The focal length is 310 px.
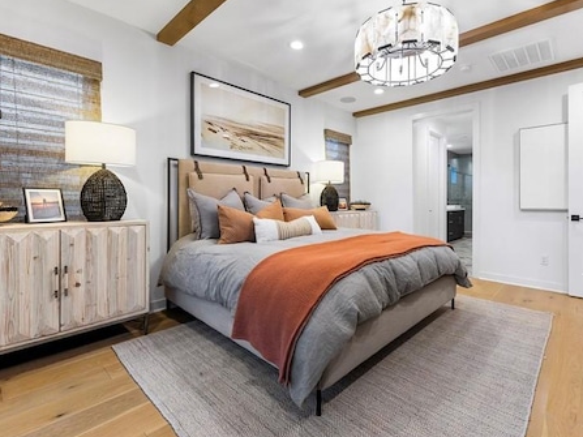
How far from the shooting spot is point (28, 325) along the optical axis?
2099 millimetres

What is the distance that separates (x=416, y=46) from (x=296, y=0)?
1.12m

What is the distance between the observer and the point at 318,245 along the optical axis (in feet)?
7.77

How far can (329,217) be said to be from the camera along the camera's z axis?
348 cm

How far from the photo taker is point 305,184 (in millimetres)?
4509

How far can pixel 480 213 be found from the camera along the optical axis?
398 centimetres

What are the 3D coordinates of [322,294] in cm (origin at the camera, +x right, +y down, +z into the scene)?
(17, 38, 157)

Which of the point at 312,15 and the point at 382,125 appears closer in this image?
the point at 312,15

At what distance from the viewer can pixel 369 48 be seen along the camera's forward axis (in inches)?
78.2

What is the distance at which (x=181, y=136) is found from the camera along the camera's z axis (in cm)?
331

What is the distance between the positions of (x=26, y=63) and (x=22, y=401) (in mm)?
2298

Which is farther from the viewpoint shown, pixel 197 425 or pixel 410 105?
pixel 410 105

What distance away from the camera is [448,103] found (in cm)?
418

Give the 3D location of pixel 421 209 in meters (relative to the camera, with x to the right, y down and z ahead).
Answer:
(2.23, -0.17, 5.01)

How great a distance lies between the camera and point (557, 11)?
7.12 feet

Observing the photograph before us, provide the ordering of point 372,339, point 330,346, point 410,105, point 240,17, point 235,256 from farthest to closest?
1. point 410,105
2. point 240,17
3. point 235,256
4. point 372,339
5. point 330,346

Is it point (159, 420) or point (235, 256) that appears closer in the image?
point (159, 420)

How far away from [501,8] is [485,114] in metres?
1.82

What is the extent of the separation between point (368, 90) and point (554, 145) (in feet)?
7.94

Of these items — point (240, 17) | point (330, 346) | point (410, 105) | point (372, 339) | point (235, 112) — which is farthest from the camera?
point (410, 105)

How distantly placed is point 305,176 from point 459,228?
5183 mm

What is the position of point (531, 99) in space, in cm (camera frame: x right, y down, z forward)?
(297, -147, 344)

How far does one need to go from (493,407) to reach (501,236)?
2.94 meters
